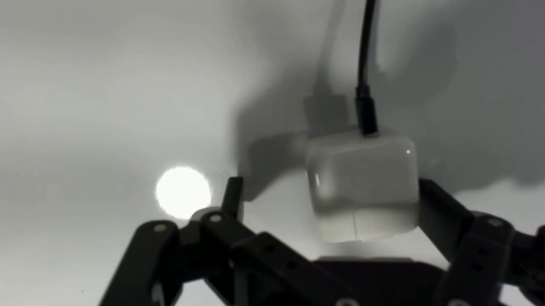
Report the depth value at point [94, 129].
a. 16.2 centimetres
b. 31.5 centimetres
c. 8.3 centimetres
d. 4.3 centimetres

a.

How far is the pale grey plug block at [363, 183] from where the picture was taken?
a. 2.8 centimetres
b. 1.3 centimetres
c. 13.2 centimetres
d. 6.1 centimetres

c.

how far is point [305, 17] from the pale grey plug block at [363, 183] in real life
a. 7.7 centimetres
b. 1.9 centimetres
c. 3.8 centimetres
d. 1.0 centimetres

a.

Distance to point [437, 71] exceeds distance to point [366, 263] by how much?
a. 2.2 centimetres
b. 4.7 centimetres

b.

